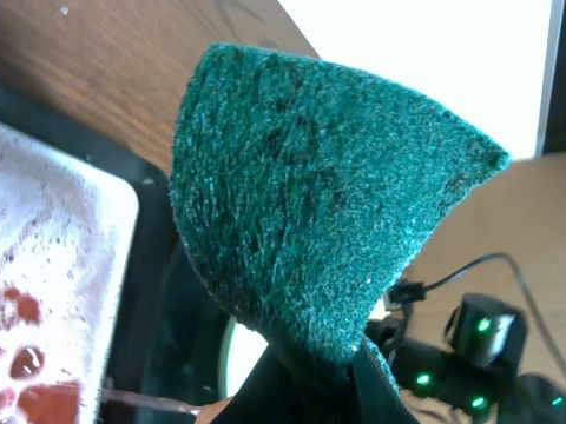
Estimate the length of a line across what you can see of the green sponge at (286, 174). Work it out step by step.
Actual span ≈ 5.4 cm
Edges: (185, 96), (405, 266)
Apparent span = sqrt((405 - 185)^2 + (266 - 96)^2) = 278 px
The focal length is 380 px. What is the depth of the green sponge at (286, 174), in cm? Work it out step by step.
Depth = focal length * actual span / apparent span = 380 * 5.4 / 278 = 7.4 cm
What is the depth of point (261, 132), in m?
0.072
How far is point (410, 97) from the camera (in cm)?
7.4
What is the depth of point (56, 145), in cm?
22.8
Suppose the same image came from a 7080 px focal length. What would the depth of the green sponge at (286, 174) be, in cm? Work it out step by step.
Depth = focal length * actual span / apparent span = 7080 * 5.4 / 278 = 137.5 cm
